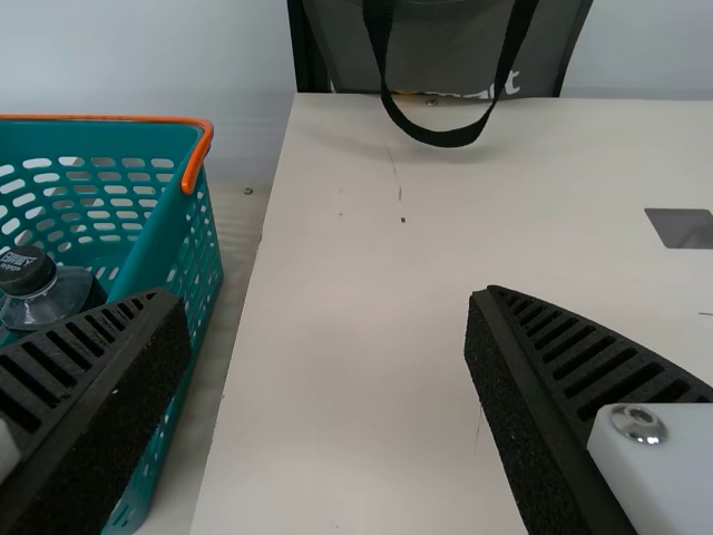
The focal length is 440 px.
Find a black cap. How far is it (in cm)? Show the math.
Position in the image: (28, 270)
Edges: (28, 245), (28, 294)
Size in pixels = 294 - 245 = 49 px
Actual size ≈ 4.0 cm
Depth = focal length * actual size / size in pixels = 440 * 4.0 / 49 = 35.9 cm
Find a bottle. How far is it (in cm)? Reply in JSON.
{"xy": [46, 292], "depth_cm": 34.7}
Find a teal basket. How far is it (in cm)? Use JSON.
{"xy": [105, 192], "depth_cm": 49.7}
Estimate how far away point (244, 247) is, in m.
0.572
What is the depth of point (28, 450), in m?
0.066
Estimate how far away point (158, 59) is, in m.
0.696
